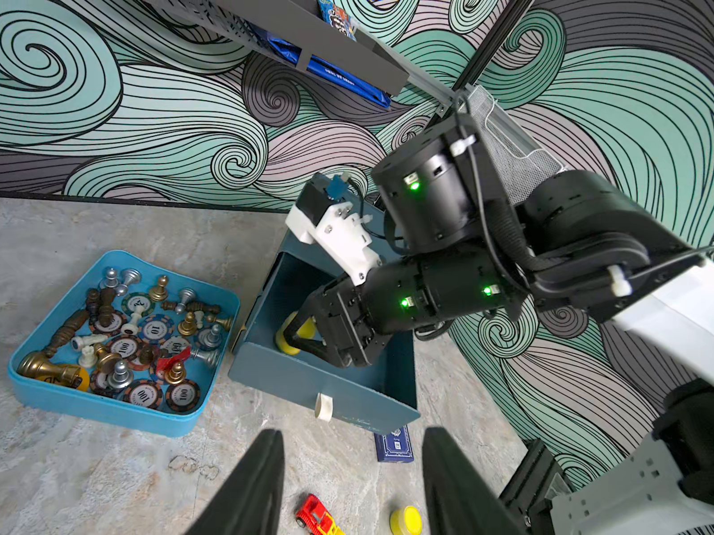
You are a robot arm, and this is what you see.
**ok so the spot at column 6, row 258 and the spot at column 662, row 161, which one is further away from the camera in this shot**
The spot at column 662, row 161.

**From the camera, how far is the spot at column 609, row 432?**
63.5 centimetres.

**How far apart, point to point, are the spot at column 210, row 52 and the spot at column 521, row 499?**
92.1 centimetres.

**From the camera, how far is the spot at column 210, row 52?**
47.4 centimetres.

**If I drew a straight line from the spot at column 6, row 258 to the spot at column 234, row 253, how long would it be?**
29.7 centimetres.

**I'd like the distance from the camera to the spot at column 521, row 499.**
57.2 centimetres.

